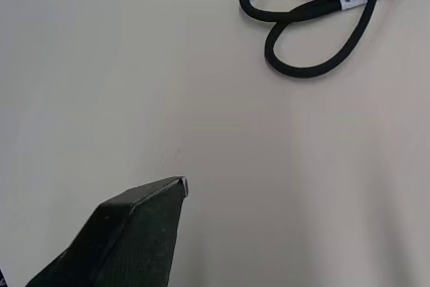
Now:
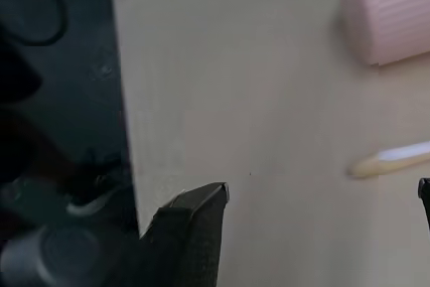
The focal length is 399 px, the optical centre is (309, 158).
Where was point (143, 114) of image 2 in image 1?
out of view
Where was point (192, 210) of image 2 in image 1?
on the gripper
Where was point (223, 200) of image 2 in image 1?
on the gripper
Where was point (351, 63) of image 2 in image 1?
out of view
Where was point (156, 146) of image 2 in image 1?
out of view
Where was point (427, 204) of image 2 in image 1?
on the gripper
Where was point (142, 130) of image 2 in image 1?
out of view
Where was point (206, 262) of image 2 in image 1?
on the gripper
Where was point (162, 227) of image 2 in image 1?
on the gripper
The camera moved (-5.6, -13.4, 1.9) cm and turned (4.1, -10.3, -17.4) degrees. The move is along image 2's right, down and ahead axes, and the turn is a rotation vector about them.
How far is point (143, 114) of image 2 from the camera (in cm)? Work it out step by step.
Match in image 1: out of view, so can't triangulate
Estimated depth ≈ 29.6 cm
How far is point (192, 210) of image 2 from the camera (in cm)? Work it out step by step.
Match in image 1: it moves with the camera, so can't triangulate
Estimated depth ≈ 7.5 cm
